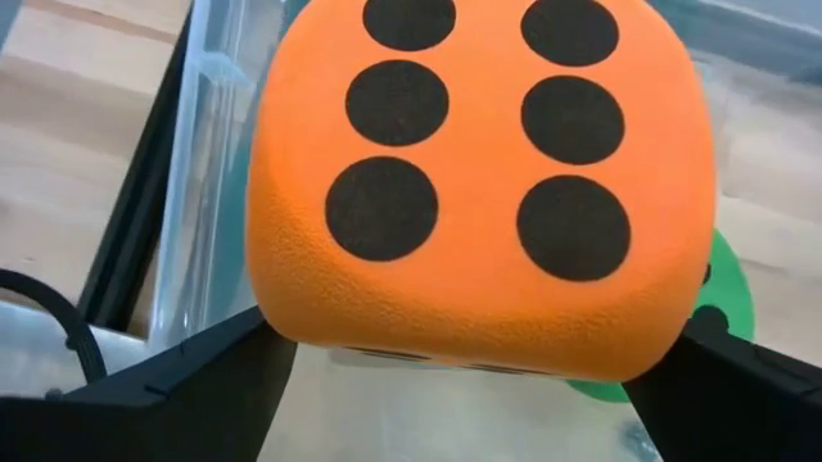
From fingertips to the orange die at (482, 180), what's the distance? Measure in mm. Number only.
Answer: 53
